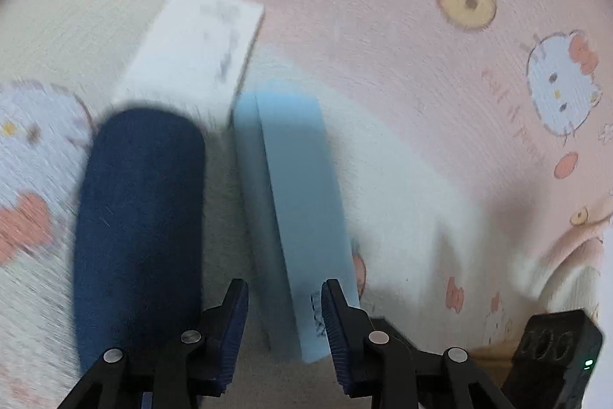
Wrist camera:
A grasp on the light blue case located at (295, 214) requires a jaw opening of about 2 inches.
